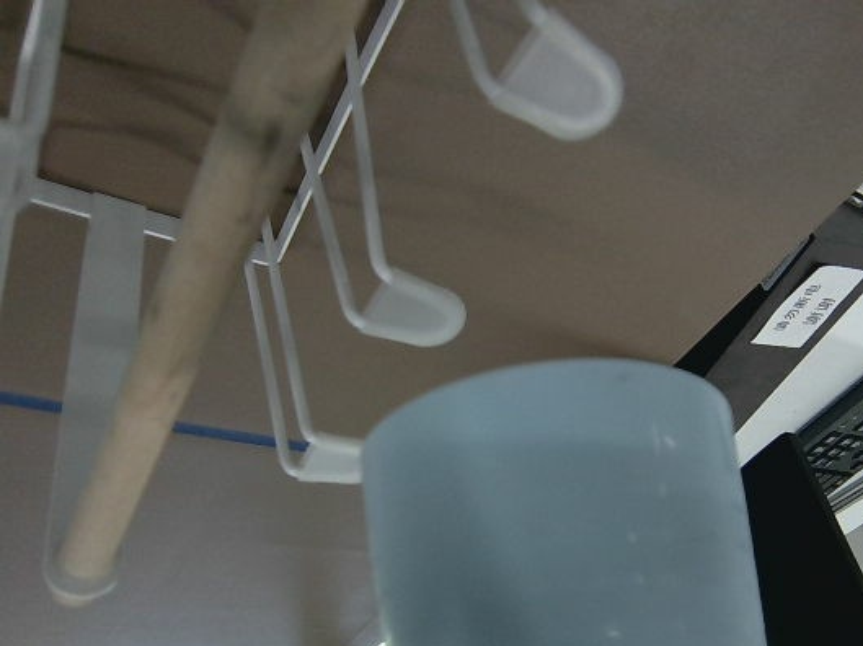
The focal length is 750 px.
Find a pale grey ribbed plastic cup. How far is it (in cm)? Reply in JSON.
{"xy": [557, 513], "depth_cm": 11.6}
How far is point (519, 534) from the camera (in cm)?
11.6
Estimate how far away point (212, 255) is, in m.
0.138
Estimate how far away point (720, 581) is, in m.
0.124
